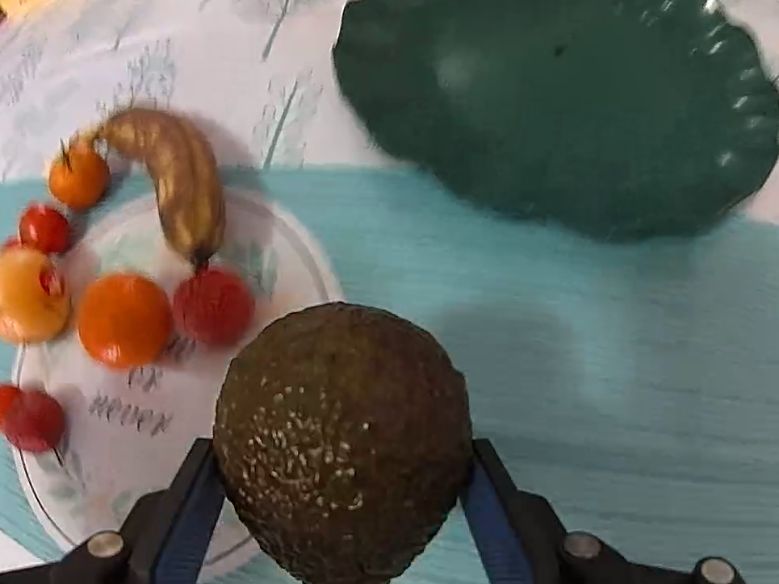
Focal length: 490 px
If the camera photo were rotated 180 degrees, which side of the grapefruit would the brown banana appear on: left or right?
left
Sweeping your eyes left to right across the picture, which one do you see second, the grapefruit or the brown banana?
the brown banana
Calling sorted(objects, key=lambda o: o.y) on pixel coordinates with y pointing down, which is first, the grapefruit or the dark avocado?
the grapefruit
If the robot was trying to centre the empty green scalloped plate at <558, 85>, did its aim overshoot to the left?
yes
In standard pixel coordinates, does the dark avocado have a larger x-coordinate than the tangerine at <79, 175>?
yes
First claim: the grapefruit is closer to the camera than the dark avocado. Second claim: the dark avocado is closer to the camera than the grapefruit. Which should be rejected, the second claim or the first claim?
the first claim
